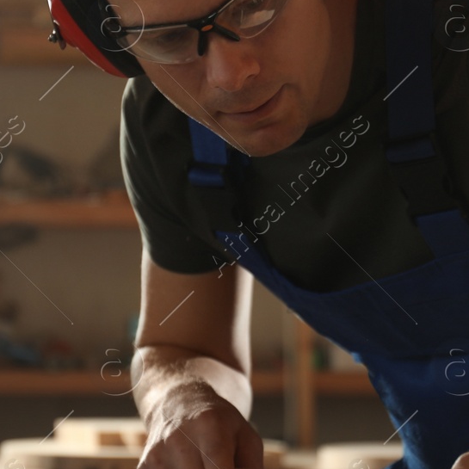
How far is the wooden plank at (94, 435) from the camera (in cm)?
316.8
